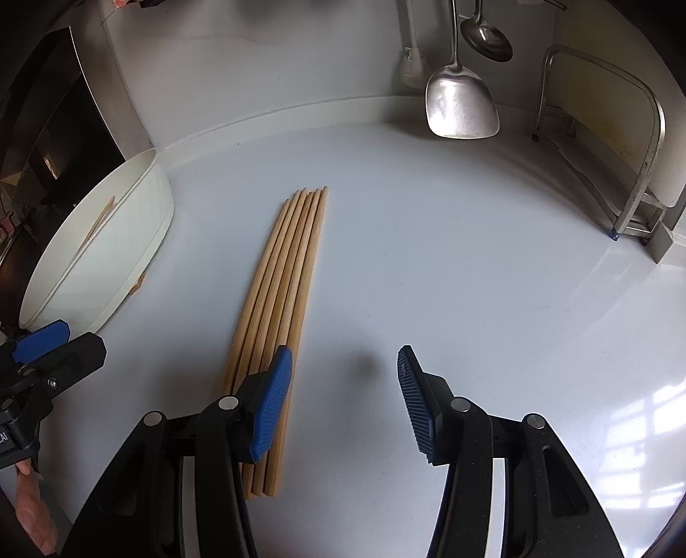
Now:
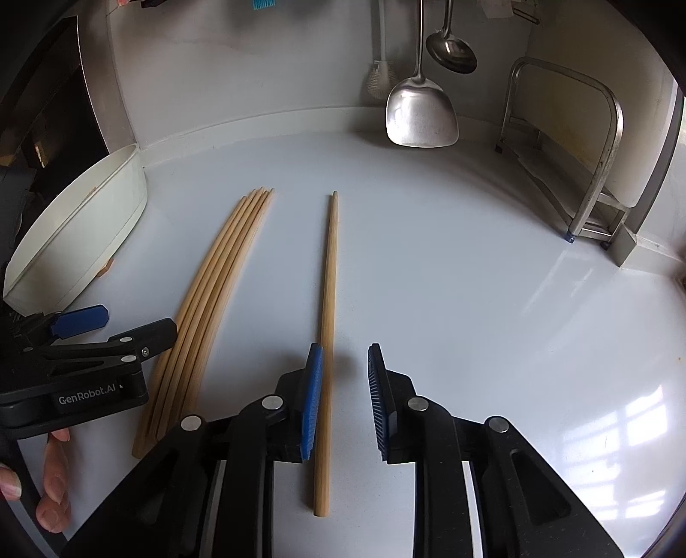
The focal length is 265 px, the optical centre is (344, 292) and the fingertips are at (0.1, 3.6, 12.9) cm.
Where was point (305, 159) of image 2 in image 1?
[346, 154]
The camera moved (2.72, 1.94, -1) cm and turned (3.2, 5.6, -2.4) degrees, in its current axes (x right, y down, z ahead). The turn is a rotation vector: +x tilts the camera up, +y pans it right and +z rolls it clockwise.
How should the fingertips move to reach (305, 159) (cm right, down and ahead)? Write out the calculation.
Same point in image 1: (346, 154)
Lens distortion: too large to triangulate
Depth: about 29.4 cm
Right of the camera: about -4.7 cm
Down from the camera: about -16.2 cm
Offset = (right, down, depth) - fingertips = (-4.7, -16.2, 29.4) - (0.1, 3.6, 12.9) = (-4.8, -19.8, 16.5) cm
Is that point where the fingertips would close? no
